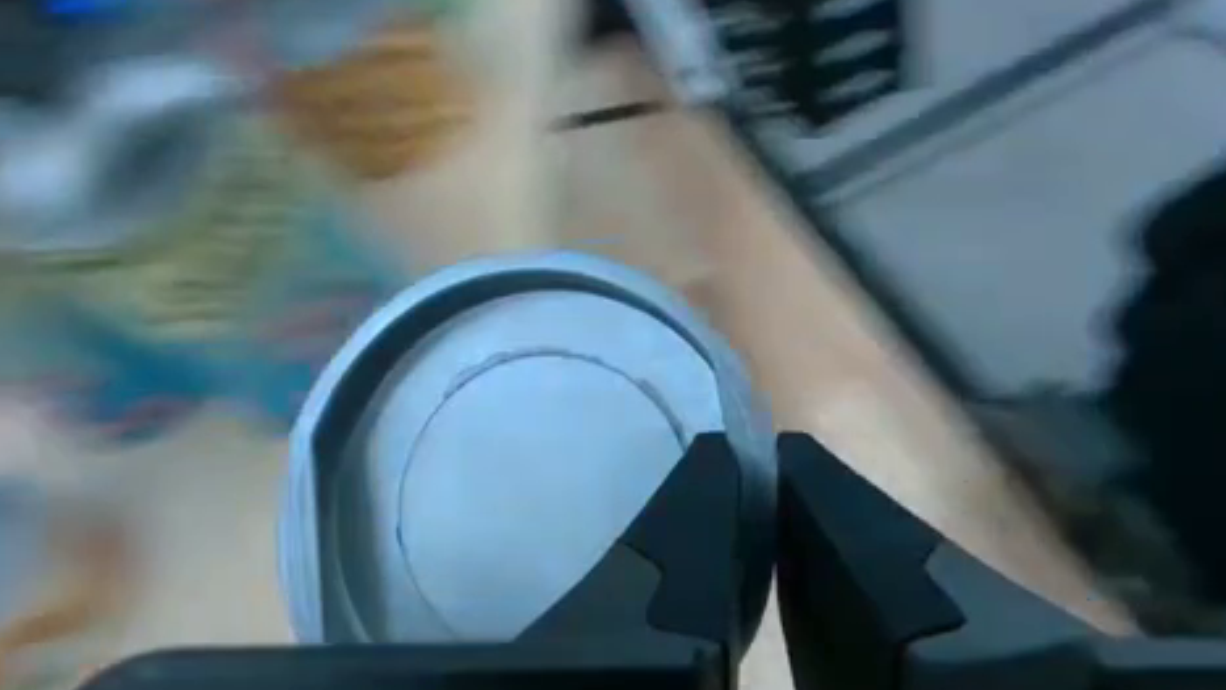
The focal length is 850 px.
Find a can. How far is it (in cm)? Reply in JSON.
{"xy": [518, 394], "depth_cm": 11.4}
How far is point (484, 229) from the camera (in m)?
0.293
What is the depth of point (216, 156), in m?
0.200
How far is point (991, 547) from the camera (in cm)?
33.9
